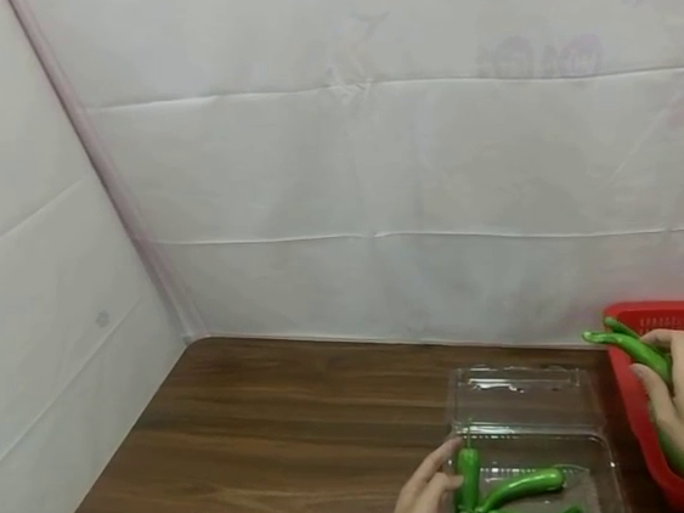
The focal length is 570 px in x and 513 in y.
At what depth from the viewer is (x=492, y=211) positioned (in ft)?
2.020

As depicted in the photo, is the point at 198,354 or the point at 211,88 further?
the point at 198,354

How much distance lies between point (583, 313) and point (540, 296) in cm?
6.2

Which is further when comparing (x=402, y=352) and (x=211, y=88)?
(x=402, y=352)

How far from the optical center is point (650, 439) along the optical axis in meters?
0.503

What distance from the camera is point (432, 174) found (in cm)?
60.0

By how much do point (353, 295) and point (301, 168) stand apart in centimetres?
21.0

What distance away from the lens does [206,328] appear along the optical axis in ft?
2.822

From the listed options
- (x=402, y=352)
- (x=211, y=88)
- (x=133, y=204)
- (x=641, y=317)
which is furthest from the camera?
(x=402, y=352)

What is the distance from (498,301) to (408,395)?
17.5 centimetres

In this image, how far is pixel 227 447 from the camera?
71.6cm

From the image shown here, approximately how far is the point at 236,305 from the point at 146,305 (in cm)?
11.0

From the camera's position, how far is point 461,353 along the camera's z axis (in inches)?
30.52

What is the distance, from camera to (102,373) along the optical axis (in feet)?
2.300

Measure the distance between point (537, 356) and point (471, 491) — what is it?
0.787ft

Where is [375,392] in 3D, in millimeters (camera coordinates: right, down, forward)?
(44, 192, 747)

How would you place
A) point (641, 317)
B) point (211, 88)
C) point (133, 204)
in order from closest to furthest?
point (211, 88), point (641, 317), point (133, 204)

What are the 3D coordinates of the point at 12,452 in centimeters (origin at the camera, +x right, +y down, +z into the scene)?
(-29.5, 19.6, 59.5)

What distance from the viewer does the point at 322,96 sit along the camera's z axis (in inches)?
22.29

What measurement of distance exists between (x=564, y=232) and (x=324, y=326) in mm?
360

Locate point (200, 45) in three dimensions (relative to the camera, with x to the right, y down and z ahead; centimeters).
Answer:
(-12.8, -21.7, 54.7)

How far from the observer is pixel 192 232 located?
0.727 m
